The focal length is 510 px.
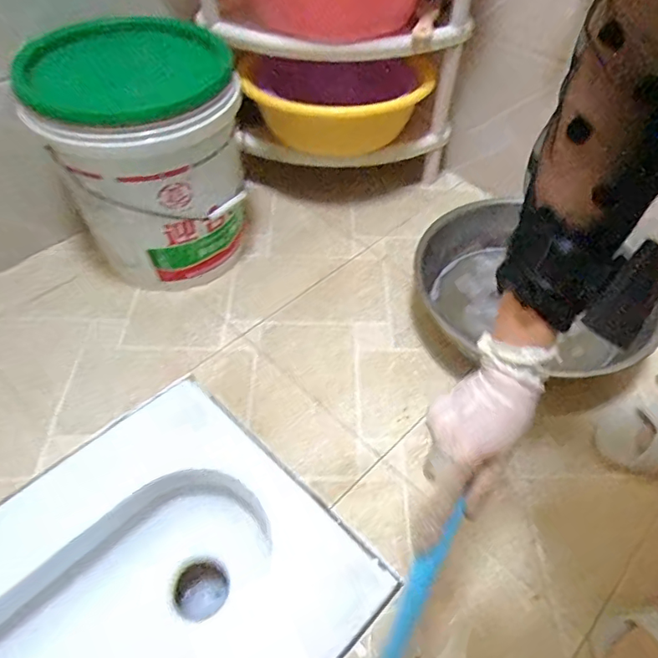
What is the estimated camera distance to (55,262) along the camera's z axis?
0.891 metres

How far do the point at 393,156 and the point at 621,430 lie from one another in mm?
596

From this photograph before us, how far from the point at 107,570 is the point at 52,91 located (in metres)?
0.659

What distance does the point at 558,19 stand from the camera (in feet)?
2.561

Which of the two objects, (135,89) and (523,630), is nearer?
(523,630)

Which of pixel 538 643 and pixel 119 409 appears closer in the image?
pixel 538 643

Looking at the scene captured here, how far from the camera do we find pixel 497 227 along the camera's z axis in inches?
33.90

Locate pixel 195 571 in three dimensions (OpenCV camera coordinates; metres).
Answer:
(-0.193, 0.351, 0.743)

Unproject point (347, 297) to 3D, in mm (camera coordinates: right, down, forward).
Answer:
(32, -53, 861)

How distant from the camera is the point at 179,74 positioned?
2.771ft

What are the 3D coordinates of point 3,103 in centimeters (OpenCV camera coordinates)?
(-45.1, -31.4, 73.1)

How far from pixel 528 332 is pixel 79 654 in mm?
680

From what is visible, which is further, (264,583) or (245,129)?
(245,129)

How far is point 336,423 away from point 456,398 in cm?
32.1

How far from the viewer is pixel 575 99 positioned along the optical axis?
12.26 inches

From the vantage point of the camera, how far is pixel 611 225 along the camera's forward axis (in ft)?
1.076

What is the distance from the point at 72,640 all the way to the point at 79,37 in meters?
0.767

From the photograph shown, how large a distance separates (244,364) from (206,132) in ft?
1.080

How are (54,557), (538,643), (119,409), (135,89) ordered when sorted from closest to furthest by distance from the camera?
(538,643)
(54,557)
(119,409)
(135,89)

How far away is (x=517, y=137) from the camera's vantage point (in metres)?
0.913

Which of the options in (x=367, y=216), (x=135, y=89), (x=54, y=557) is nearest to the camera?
(x=54, y=557)

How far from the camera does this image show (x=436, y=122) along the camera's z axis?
93.8 cm

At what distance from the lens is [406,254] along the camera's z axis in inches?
36.52
